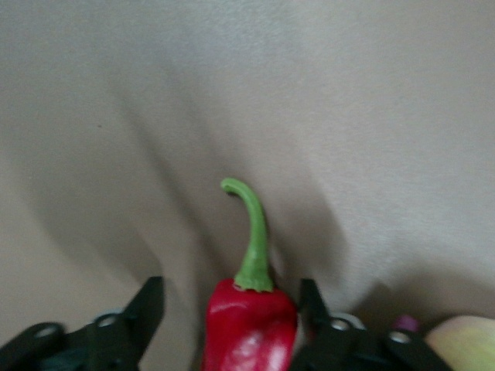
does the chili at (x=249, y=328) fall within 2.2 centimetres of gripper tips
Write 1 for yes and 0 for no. 0
